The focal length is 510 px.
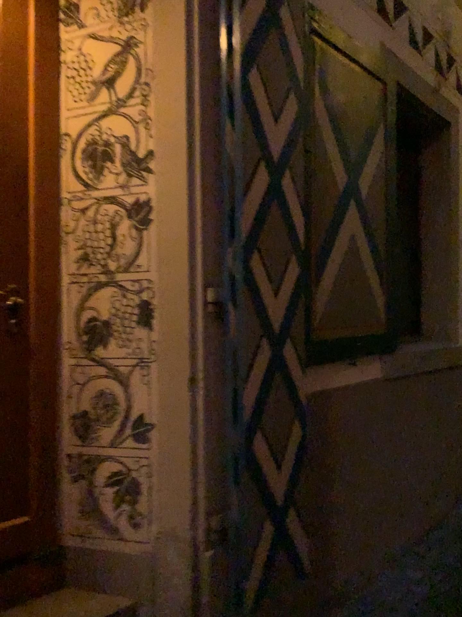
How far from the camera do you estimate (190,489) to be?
168 centimetres

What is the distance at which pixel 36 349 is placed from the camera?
1845 millimetres

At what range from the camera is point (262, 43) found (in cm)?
175

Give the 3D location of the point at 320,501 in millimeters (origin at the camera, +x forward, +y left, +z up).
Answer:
(2182, -385, -853)

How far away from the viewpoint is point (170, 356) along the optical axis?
1.72 m

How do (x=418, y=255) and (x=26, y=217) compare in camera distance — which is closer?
(x=26, y=217)

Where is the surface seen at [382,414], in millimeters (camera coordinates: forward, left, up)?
(2643, -791, -584)

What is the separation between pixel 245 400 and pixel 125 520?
641 millimetres

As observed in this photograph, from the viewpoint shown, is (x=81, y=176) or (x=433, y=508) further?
(x=433, y=508)

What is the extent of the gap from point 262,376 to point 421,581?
1.59m

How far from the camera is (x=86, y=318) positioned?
1881mm

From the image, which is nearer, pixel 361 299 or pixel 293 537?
pixel 293 537

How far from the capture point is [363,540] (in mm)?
2459

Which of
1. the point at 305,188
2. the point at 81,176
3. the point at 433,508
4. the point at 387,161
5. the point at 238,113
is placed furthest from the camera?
the point at 433,508

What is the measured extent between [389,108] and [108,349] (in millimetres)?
2041

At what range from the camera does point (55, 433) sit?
6.18 ft

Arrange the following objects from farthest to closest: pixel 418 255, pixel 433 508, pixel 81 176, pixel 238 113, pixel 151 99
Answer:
1. pixel 418 255
2. pixel 433 508
3. pixel 81 176
4. pixel 151 99
5. pixel 238 113

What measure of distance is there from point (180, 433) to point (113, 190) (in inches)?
35.3

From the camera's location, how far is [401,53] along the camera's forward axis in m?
2.94

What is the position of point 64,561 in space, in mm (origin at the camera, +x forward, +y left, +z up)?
(1873, 606, -953)

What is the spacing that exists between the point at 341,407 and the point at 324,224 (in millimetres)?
833

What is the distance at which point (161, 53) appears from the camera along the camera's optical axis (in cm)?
175

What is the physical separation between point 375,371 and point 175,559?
1352 mm
